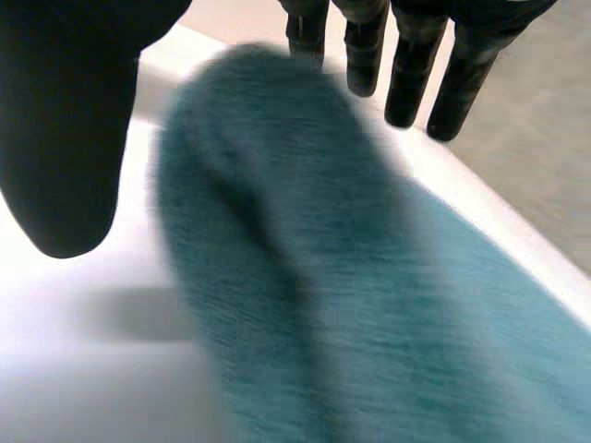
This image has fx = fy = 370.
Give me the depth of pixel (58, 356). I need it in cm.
15.5
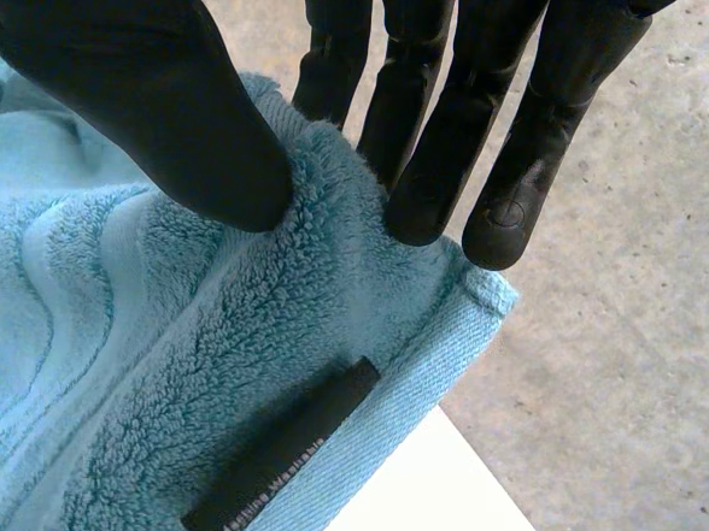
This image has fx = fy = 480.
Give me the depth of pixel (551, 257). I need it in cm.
68.9
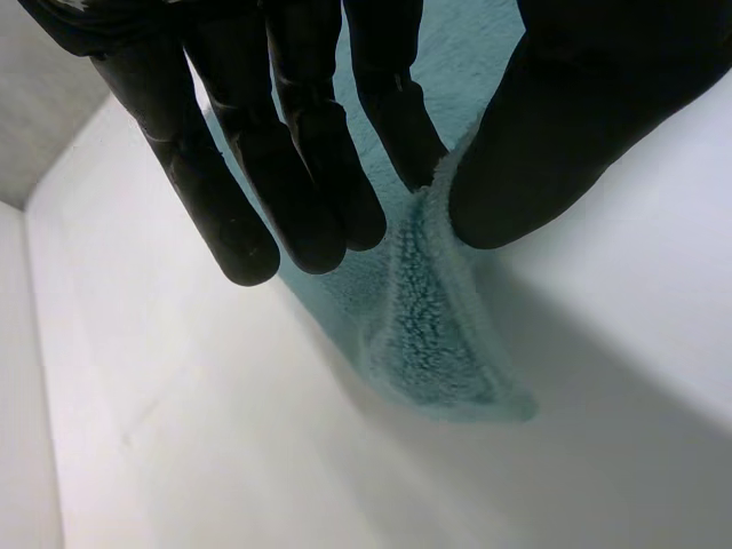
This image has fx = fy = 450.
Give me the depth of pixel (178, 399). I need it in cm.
28.7
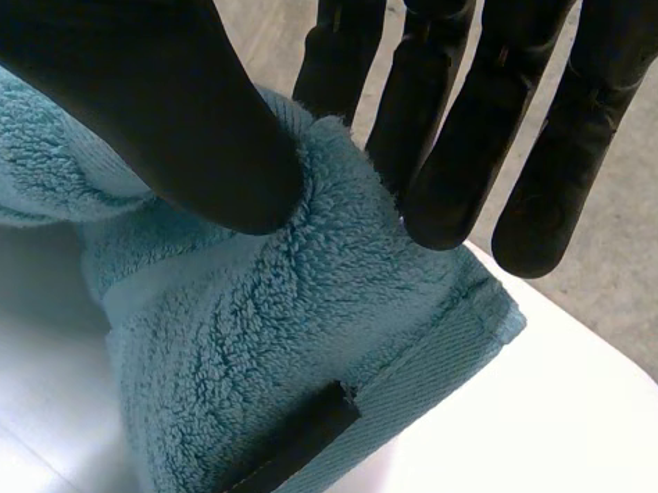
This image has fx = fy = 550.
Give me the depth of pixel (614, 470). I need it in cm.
39.4
